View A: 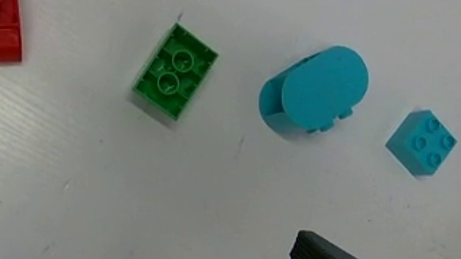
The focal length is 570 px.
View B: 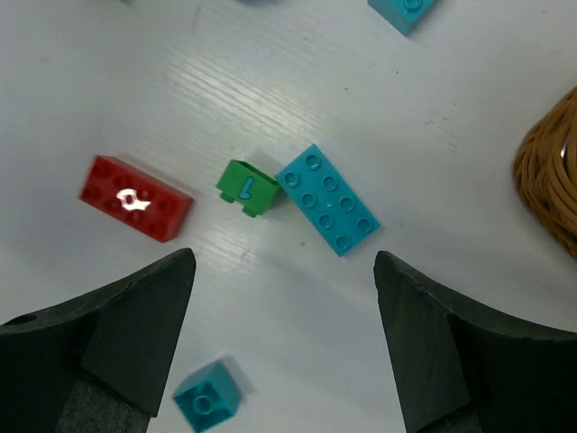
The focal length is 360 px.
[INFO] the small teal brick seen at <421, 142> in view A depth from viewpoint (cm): 36.9
